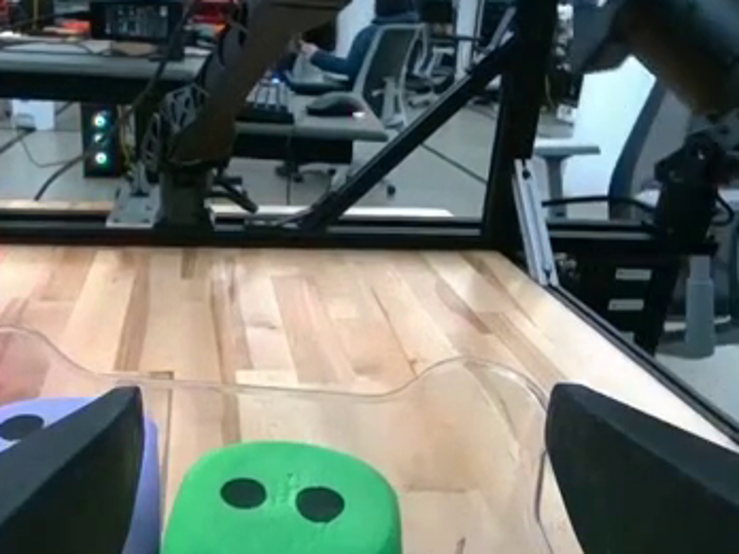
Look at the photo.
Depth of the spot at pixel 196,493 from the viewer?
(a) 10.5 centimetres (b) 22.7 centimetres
b
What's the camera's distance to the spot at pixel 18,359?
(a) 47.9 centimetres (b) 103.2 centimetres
a
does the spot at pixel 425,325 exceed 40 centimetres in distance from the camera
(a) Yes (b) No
a
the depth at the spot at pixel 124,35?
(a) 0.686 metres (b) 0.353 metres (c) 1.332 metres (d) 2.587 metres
c
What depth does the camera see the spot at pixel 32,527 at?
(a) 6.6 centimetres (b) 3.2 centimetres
a
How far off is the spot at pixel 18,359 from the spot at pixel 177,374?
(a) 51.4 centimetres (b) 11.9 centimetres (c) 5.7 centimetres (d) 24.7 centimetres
b
